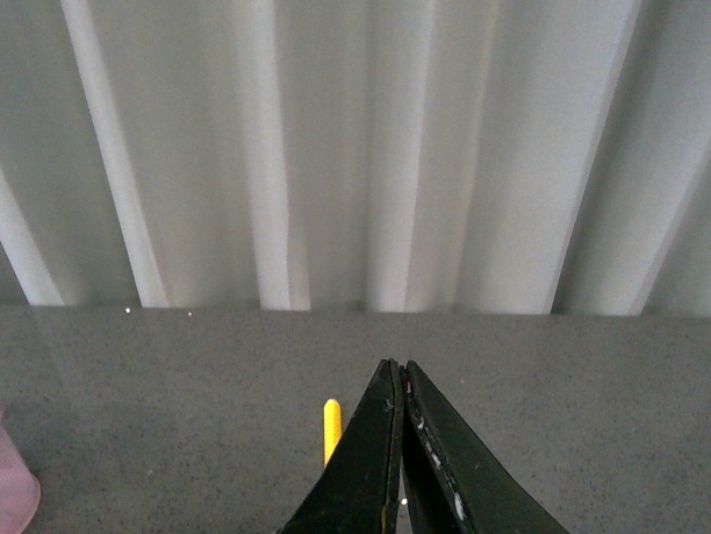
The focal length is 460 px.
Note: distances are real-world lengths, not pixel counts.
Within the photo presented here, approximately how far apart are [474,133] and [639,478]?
0.370 m

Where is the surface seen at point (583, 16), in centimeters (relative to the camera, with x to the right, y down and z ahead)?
(20.1, -22.1, 40.8)

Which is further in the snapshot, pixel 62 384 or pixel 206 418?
pixel 62 384

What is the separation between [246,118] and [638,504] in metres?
0.498

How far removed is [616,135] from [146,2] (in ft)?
1.647

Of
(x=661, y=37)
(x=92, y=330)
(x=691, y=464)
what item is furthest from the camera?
(x=92, y=330)

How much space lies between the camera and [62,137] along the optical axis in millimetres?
521

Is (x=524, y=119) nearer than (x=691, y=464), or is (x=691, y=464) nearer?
(x=691, y=464)

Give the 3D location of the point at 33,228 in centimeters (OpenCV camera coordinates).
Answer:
(-37.7, -4.5, 53.0)

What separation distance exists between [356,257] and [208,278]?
0.199m

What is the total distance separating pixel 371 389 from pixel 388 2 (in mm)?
439

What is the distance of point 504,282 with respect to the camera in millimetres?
591

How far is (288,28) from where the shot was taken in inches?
16.65

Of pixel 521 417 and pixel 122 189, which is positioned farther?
pixel 122 189

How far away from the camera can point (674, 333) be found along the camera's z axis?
22.13 inches

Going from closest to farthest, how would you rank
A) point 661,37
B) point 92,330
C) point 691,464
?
point 691,464
point 661,37
point 92,330

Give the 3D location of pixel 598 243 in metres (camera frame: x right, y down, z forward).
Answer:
(0.301, -0.029, 0.574)

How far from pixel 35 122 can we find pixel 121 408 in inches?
12.66

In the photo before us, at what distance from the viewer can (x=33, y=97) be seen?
484mm

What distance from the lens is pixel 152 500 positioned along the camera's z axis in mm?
365

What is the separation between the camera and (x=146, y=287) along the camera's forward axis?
1.905ft

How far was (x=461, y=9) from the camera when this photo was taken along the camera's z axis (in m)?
0.422

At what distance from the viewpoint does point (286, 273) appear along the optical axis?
563 millimetres
